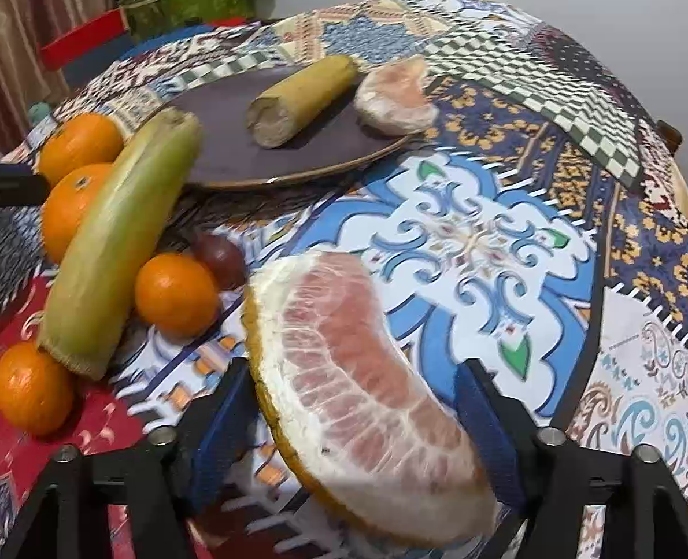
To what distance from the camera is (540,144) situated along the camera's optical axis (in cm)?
21.8

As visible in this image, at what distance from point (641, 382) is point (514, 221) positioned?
0.103 m

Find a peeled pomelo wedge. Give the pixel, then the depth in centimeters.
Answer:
(365, 392), 10.0 centimeters

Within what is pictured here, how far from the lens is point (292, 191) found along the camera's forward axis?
17.7 cm

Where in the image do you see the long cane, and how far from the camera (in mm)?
[116, 241], 114 mm

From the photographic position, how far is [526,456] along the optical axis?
65 millimetres

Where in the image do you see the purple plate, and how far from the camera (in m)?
[226,132], 0.221 m

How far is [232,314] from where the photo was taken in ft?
0.446

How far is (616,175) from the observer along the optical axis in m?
0.226

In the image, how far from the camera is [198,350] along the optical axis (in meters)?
0.125

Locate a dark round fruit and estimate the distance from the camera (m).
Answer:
(220,253), 0.143 m

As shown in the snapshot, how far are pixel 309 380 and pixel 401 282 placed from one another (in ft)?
0.191

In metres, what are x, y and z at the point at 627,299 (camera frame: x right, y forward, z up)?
(0.146, 0.142, -0.010)

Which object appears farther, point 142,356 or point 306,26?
point 306,26

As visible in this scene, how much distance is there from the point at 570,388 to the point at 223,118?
267 mm

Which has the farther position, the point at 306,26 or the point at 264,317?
the point at 306,26

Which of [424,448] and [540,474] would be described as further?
[424,448]

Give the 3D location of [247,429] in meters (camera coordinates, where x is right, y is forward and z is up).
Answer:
(-0.029, 0.098, -0.045)

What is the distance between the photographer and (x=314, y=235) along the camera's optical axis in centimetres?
15.8

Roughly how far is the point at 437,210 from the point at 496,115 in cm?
13.9

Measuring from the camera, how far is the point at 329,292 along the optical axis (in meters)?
0.123
